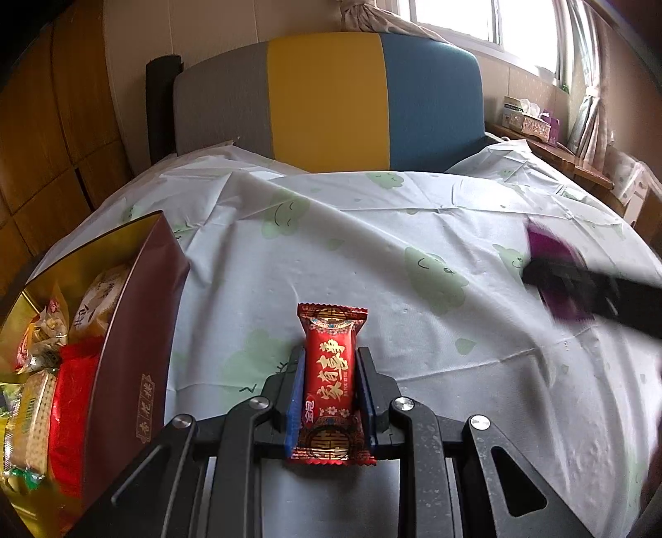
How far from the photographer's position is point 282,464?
8.9 centimetres

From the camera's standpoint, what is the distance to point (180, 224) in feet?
0.787

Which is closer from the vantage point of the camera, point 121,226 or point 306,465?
point 306,465

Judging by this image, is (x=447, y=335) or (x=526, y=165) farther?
(x=526, y=165)

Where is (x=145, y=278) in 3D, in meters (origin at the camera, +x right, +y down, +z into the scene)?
(-0.103, -0.006, 0.116)

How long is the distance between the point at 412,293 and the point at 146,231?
0.202 m

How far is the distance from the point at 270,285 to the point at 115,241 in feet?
0.484

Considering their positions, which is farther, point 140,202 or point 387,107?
point 387,107

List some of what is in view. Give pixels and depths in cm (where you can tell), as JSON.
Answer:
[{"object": "maroon box", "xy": [136, 331], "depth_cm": 9.9}, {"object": "tissue box", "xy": [524, 116]}, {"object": "red snack bar", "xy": [330, 381], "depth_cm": 10.3}, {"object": "white cloth", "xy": [372, 232], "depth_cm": 19.3}, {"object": "purple pack", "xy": [550, 248]}]

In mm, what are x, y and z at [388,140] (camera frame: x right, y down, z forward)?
(197, -480, 709)

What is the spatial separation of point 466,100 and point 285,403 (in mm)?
1001

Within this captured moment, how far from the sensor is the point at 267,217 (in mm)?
224

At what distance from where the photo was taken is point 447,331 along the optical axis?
0.443 ft

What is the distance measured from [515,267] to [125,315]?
0.878 ft

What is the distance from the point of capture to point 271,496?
0.078m

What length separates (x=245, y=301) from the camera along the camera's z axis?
156mm

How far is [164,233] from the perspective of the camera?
0.149 meters

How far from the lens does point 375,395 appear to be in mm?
83
